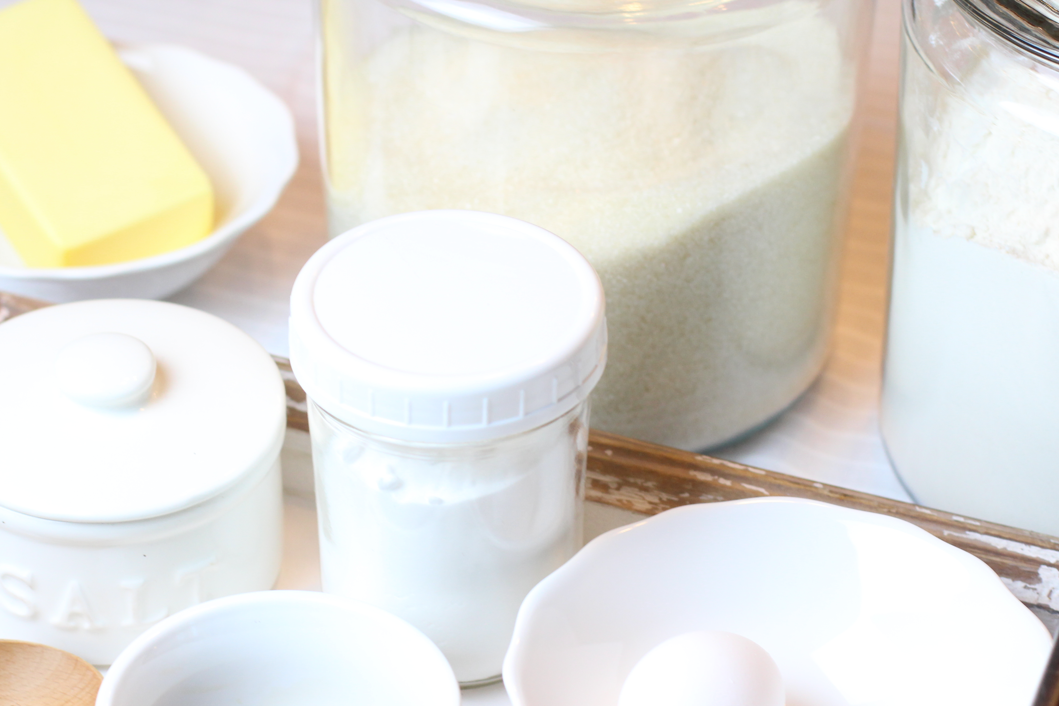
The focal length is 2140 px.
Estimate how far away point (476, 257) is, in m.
0.630
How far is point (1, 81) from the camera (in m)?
0.836
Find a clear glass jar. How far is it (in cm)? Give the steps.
Pixel: (451, 526)
Endpoints: (322, 523), (579, 531)
Apparent size = √((579 - 322)² + (531 - 523)²) = 257 px
Real size ≈ 7.6 cm
Distance from the camera = focal length × real size / apparent size = 2140 × 7.6 / 257 = 63.3 cm
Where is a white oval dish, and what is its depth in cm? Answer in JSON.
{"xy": [838, 654], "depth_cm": 65.1}
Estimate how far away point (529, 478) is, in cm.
62.0
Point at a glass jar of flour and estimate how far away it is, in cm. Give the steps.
Pixel: (448, 416)
Endpoints: (444, 211), (460, 679)
Apparent size = √((460 - 444)² + (679 - 211)²) = 468 px
Real size ≈ 13.5 cm
Distance from the camera = focal length × real size / apparent size = 2140 × 13.5 / 468 = 61.7 cm
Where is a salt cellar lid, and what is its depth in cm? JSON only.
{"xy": [107, 413], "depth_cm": 64.6}
